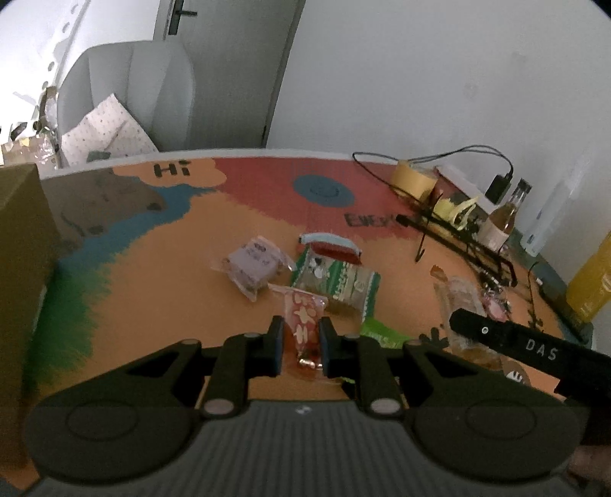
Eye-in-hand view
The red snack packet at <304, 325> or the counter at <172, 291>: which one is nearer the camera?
red snack packet

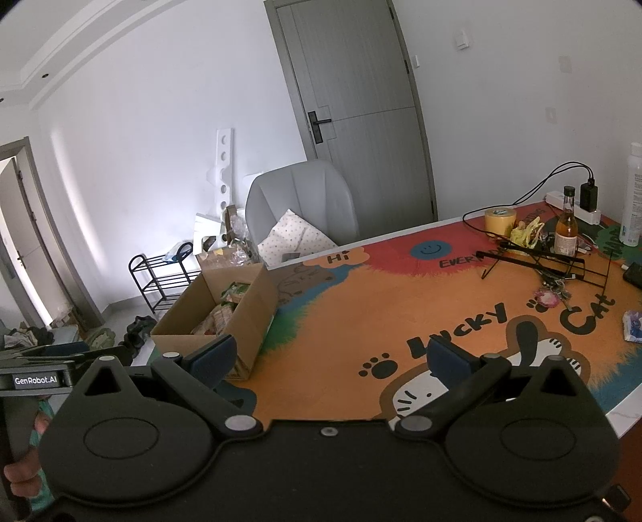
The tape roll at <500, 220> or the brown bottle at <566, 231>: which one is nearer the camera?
brown bottle

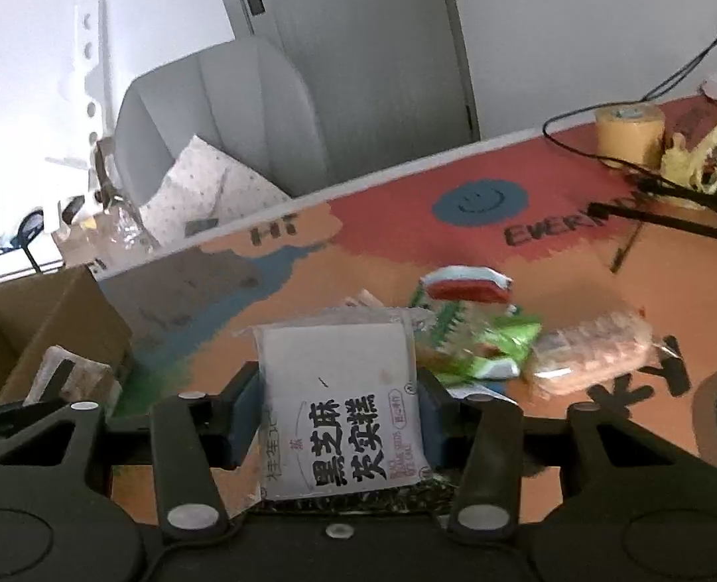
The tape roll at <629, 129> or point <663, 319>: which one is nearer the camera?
point <663, 319>

